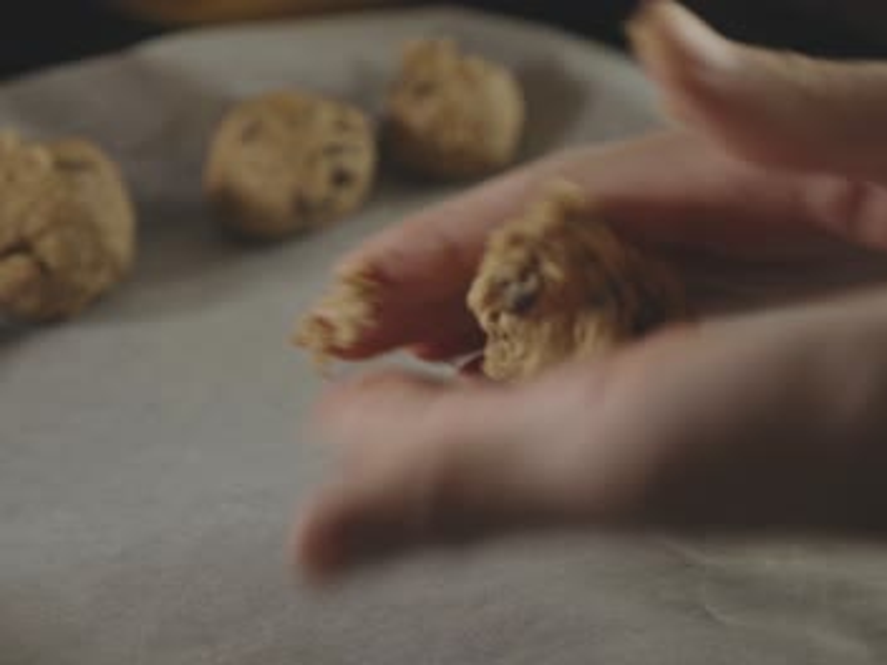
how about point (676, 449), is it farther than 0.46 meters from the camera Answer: No.
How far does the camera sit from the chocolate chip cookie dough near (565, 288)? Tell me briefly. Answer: Depth: 0.404 meters.
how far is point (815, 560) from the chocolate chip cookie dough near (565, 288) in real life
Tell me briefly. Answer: Estimated: 0.122 meters.
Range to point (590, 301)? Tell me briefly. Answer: The depth is 0.407 meters.
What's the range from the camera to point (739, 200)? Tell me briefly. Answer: About 0.451 meters.
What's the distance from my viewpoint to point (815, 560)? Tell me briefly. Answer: Close to 0.489 meters.
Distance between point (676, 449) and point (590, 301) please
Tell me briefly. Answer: The distance is about 0.102 meters.
